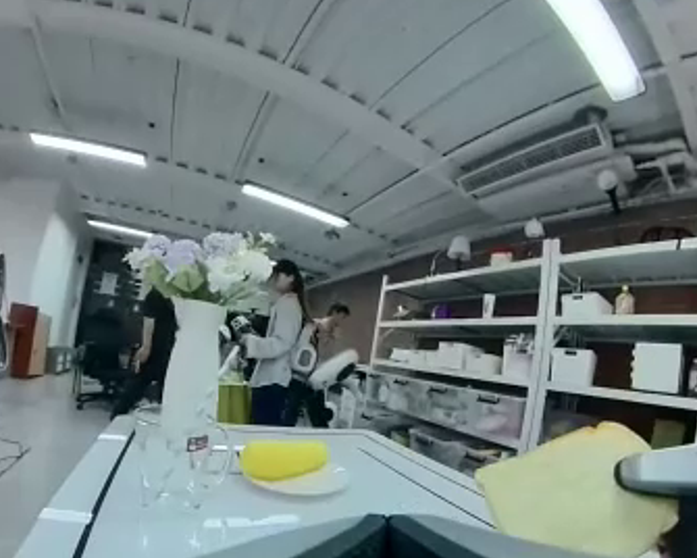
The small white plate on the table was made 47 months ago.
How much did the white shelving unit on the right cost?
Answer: I can't tell the shelving unit's price from the photo.
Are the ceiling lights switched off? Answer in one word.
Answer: No
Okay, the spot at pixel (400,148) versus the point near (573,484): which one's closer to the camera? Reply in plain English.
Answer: The point near (573,484) is closer.
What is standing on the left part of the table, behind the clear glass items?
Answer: A white vase of flowers
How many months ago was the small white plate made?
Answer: The small white plate was made 47 months ago.
